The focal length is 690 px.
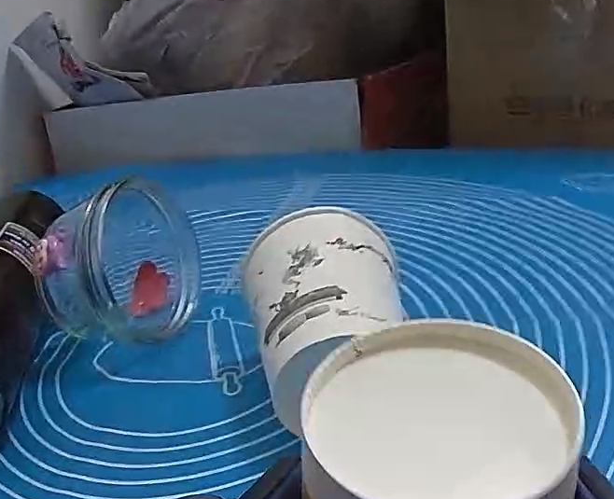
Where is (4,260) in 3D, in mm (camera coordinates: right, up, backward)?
(-156, -3, -333)

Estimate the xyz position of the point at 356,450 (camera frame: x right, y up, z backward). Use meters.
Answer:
(0.007, -0.031, -0.104)

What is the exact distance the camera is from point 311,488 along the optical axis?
107mm

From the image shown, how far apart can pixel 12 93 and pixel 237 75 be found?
0.26m

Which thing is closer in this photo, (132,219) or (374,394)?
(374,394)

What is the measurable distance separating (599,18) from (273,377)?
0.51 metres

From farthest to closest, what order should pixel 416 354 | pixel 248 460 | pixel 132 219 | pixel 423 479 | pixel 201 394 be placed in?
1. pixel 132 219
2. pixel 201 394
3. pixel 248 460
4. pixel 416 354
5. pixel 423 479

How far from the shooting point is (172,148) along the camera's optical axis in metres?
0.69

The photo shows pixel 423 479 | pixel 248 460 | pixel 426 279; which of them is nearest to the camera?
pixel 423 479

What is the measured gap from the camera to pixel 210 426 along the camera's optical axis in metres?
0.28

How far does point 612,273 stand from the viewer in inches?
13.99

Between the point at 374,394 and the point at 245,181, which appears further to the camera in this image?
the point at 245,181

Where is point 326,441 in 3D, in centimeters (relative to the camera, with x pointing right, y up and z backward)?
(0.3, -3.0, -10.6)

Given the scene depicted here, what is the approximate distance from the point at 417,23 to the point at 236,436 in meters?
0.61

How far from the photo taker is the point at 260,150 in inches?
26.17

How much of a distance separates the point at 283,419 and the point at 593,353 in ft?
0.47

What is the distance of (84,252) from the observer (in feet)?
1.02

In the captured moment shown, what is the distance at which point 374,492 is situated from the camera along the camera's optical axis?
96 millimetres

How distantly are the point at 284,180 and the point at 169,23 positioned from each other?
26.2 cm

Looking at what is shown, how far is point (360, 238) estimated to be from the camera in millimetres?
288

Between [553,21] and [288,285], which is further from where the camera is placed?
[553,21]

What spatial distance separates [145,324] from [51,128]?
19.60 inches

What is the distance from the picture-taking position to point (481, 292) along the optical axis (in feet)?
1.16
